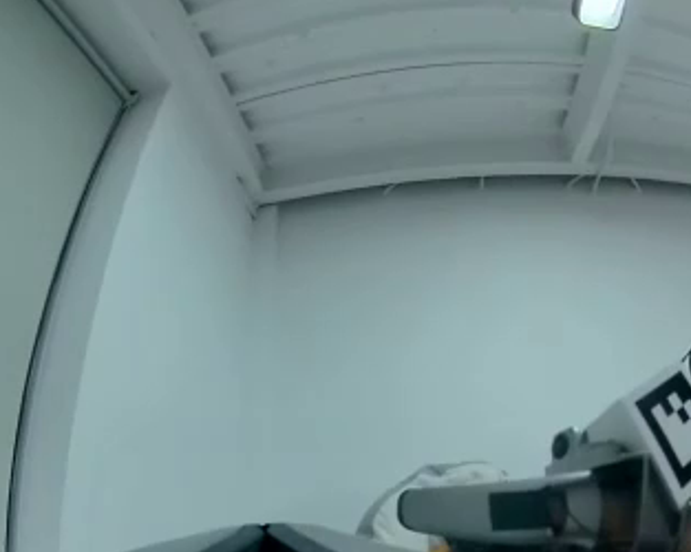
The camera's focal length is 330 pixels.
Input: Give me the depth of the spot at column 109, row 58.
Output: Close to 1084 mm.
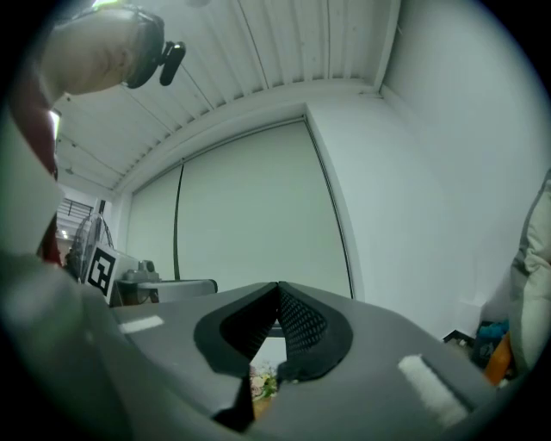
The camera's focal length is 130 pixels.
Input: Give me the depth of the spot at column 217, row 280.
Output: Close to 1071 mm.
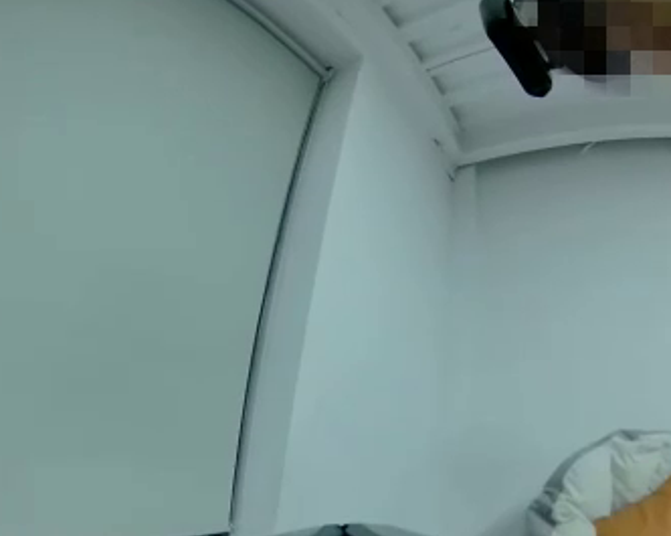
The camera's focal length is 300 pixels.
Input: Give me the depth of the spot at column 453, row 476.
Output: Close to 1262 mm.
